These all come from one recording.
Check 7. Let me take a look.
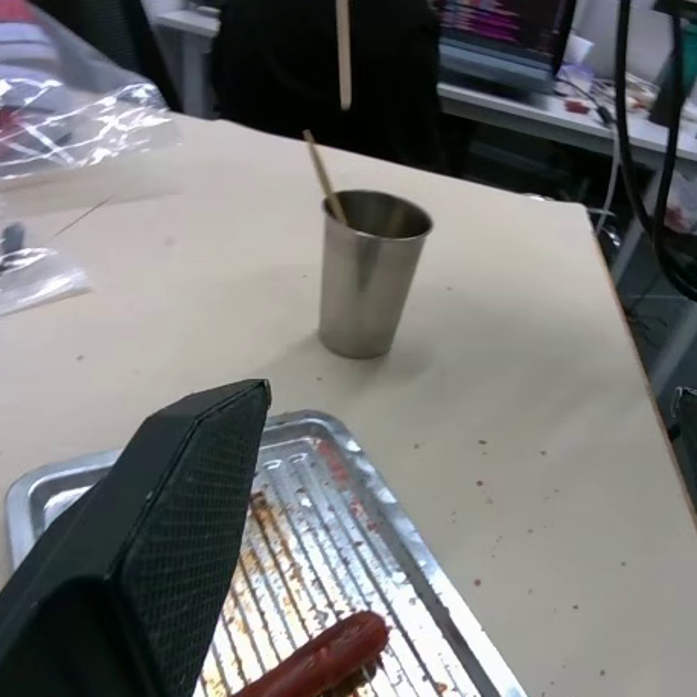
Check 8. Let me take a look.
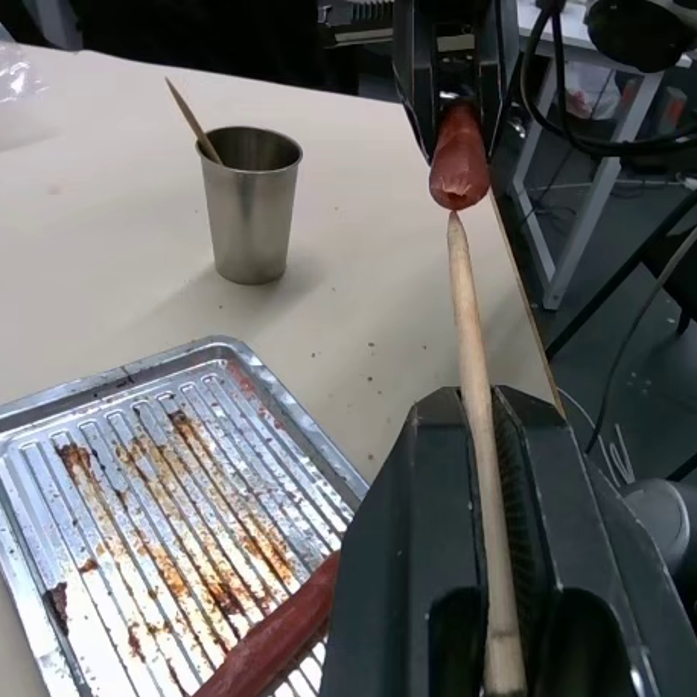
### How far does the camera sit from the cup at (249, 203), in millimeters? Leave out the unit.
363

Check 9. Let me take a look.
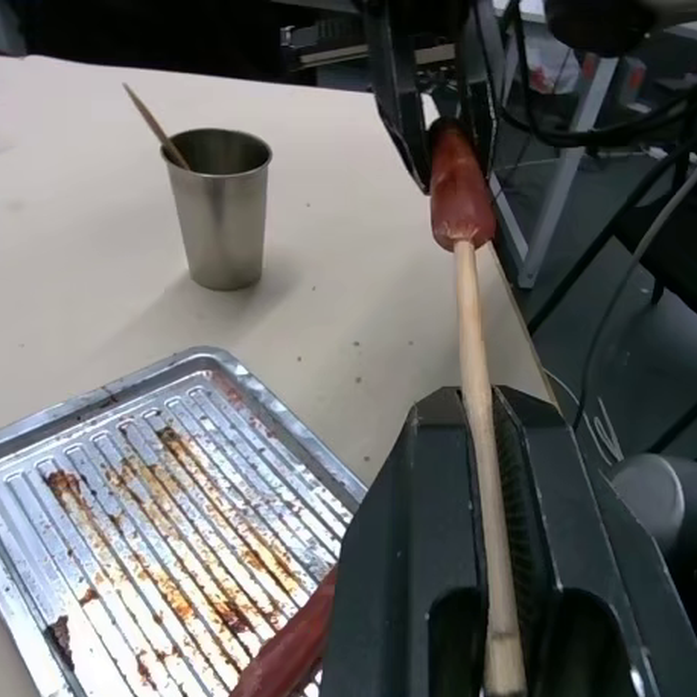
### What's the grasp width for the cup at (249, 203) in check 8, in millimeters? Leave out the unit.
51

